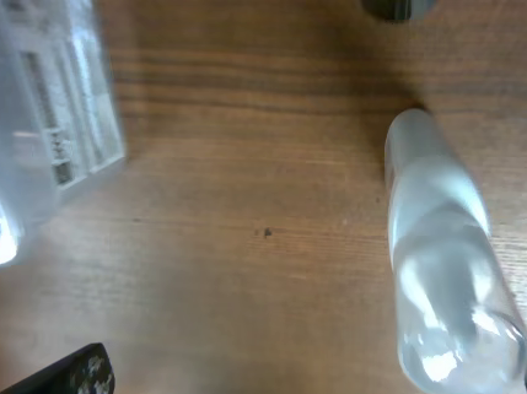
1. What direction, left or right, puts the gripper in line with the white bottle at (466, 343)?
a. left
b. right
b
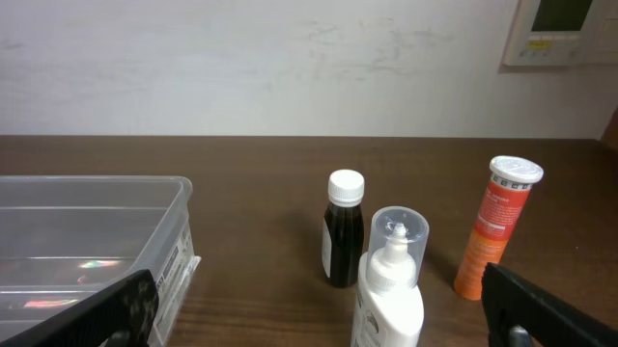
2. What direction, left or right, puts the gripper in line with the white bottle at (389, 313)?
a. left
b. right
b
